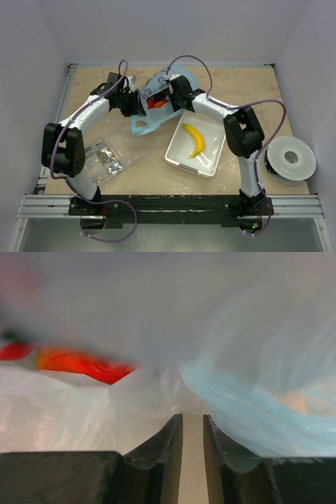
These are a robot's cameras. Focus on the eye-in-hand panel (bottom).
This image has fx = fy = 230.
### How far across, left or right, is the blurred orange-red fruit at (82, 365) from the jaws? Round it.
left: 0.09 metres

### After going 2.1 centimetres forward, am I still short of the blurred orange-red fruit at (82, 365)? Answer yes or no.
yes

